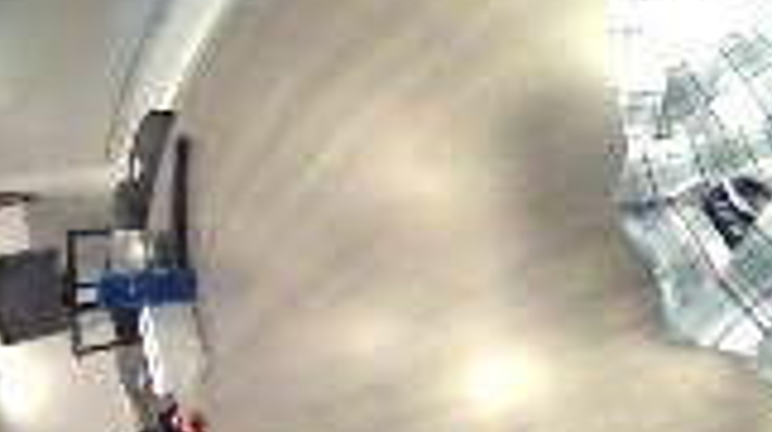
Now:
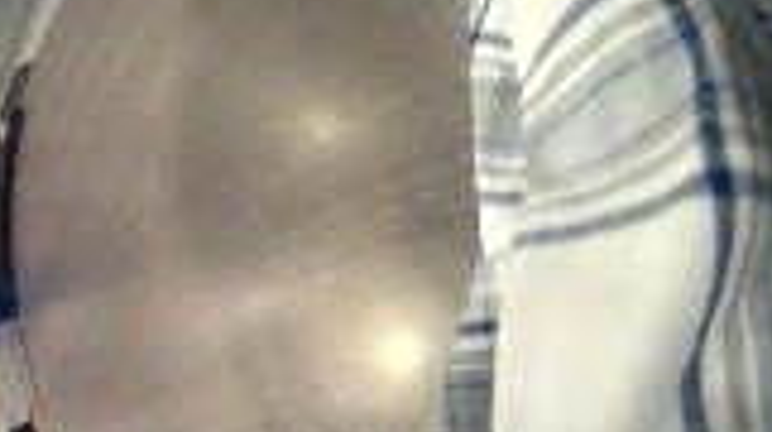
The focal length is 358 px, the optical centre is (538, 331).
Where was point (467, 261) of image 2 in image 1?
[624, 159]
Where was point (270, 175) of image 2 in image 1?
[541, 140]
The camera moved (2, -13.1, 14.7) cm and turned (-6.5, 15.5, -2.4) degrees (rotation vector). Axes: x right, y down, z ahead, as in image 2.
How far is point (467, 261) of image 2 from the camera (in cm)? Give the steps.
In image 1: (624, 159)
Lens distortion: too large to triangulate
Estimated depth ≈ 8.2 cm
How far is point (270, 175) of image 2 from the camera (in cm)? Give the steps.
In image 1: (541, 140)
Lens distortion: too large to triangulate
Estimated depth ≈ 8.3 cm
